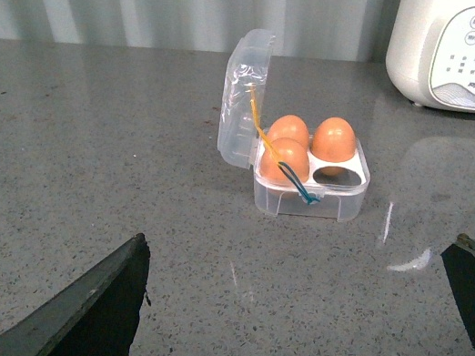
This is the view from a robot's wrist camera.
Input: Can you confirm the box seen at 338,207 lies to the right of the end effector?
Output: Yes.
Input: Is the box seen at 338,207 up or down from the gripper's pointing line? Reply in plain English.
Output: For pointing at the box seen at 338,207, the required vertical shift in the gripper frame is down.
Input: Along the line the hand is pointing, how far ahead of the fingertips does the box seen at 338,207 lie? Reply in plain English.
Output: The axial distance from the jaws to the box seen at 338,207 is 0.174 meters.
